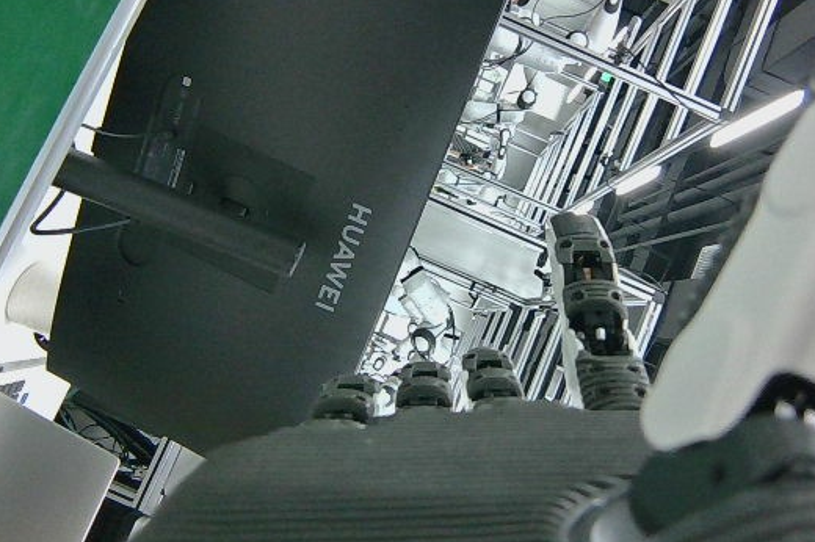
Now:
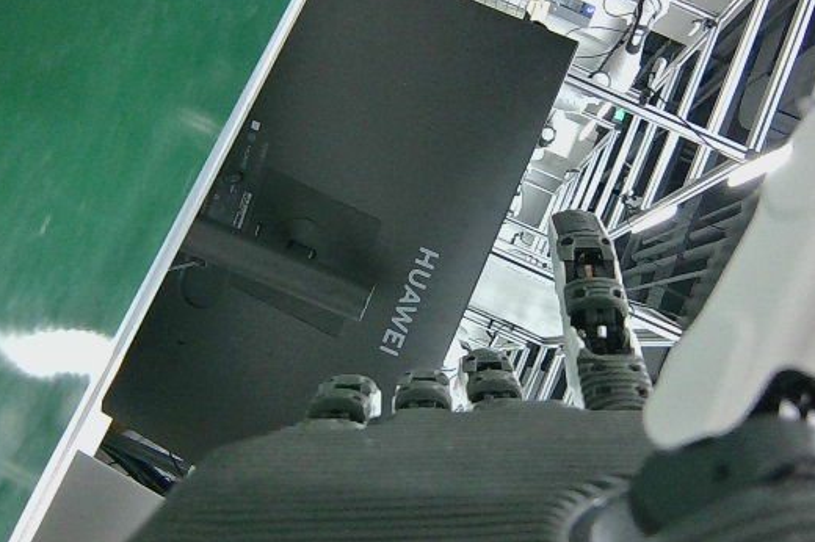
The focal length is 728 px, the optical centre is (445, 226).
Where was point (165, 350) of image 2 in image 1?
[106, 309]
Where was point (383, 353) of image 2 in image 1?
[319, 309]
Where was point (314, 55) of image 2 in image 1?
[242, 9]
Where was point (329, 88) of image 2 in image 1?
[259, 43]
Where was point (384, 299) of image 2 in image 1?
[320, 256]
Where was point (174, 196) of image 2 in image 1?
[25, 143]
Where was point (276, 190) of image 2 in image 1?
[209, 147]
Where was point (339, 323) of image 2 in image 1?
[275, 280]
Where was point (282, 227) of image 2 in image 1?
[217, 185]
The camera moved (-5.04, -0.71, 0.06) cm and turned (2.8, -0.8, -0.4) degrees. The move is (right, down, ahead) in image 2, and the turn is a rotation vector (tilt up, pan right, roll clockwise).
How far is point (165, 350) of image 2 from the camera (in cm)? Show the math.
In image 1: (106, 309)
Lens distortion: small
Corrected for the turn = (106, 309) rotated by (-2.8, 0.8, 0.4) degrees = (115, 342)
Disparity in x = 115 - 165 = -50 px
Pixels from centre = 115 - 445 = -330 px
Depth = (focal length * move right - pixels from centre * move ahead) / disparity = (728 * (-5.04) - (-330) * 0.06) / (-50) = (-3669.12 - (-19.8)) / (-50) = -3649.32 / (-50) = 73.0 cm
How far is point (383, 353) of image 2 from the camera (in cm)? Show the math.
In image 1: (319, 309)
Lens distortion: small
Corrected for the turn = (319, 309) rotated by (-2.8, 0.8, 0.4) degrees = (328, 344)
Disparity in x = 328 - 383 = -55 px
Pixels from centre = 328 - 445 = -117 px
Depth = (focal length * move right - pixels from centre * move ahead) / disparity = (728 * (-5.04) - (-117) * 0.06) / (-55) = (-3669.12 - (-7.02)) / (-55) = -3662.1 / (-55) = 66.6 cm
